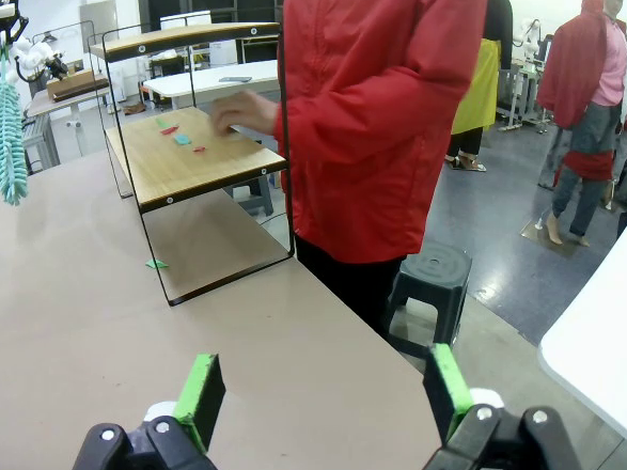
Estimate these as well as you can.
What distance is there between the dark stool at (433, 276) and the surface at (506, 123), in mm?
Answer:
3593 mm
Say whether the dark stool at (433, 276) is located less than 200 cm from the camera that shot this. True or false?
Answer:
True
